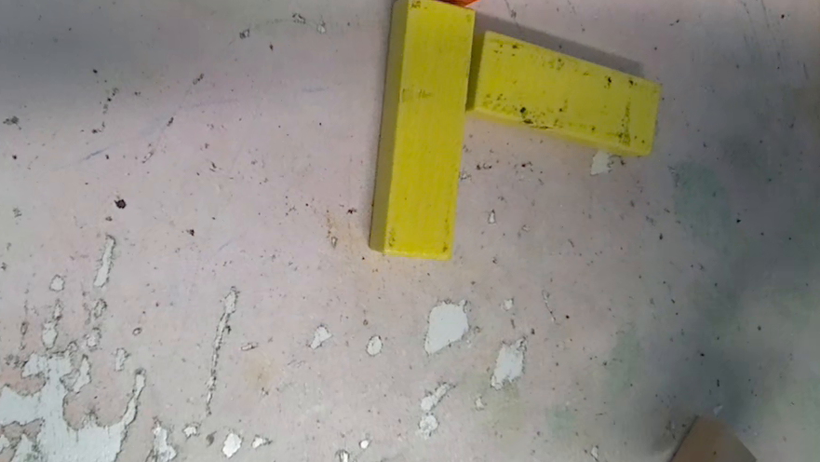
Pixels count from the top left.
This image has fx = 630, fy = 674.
* **grip width for the yellow block @ x=431, y=26:** 3.2 cm
